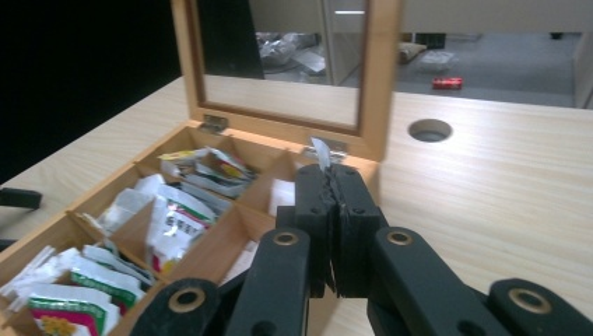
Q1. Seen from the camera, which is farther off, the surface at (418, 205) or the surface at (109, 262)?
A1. surface at (418, 205)

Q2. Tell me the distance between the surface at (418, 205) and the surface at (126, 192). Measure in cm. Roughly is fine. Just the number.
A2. 27

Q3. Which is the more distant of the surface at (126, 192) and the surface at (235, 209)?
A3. surface at (126, 192)

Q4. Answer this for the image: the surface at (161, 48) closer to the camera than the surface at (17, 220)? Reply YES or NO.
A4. NO

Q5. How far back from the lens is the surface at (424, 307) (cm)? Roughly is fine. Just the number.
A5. 5

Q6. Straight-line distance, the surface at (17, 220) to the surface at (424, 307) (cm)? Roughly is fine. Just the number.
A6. 51

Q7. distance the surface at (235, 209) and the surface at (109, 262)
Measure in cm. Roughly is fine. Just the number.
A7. 9

